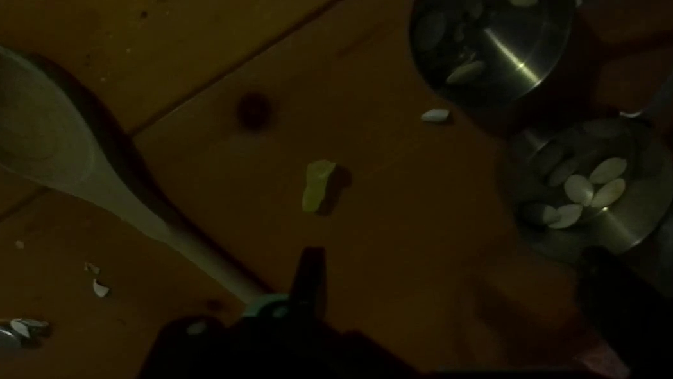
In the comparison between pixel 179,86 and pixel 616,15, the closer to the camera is pixel 616,15.
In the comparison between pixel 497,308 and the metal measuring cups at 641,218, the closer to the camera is the metal measuring cups at 641,218.
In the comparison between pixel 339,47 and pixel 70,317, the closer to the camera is pixel 339,47.
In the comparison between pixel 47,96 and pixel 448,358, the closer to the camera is pixel 47,96.
